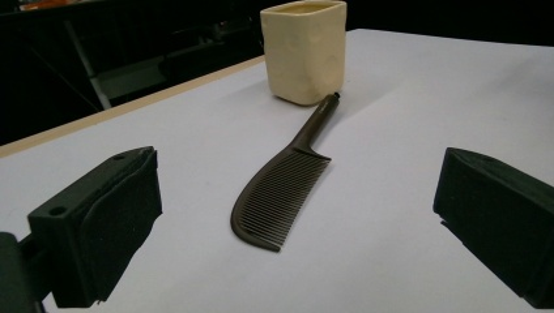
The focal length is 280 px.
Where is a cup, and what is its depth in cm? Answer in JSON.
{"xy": [302, 24], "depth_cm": 29.7}
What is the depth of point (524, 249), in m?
0.063
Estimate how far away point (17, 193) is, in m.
0.257
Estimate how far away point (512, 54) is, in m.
0.452
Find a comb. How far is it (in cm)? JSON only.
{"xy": [269, 201], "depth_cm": 21.6}
